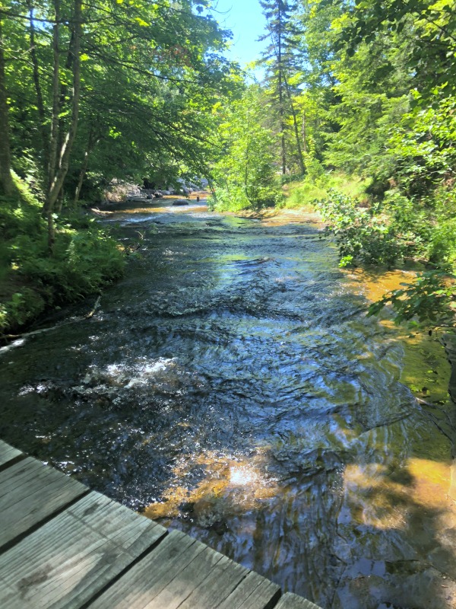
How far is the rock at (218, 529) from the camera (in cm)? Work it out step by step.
Opposite edges: (209, 529), (228, 529)
True span ≈ 16.0 cm
Apparent span = 228 - 209 = 19 px
Focal length ≈ 340 px
Distance from the camera = focal length * true span / apparent span = 340 * 16.0 / 19 = 286.3 cm
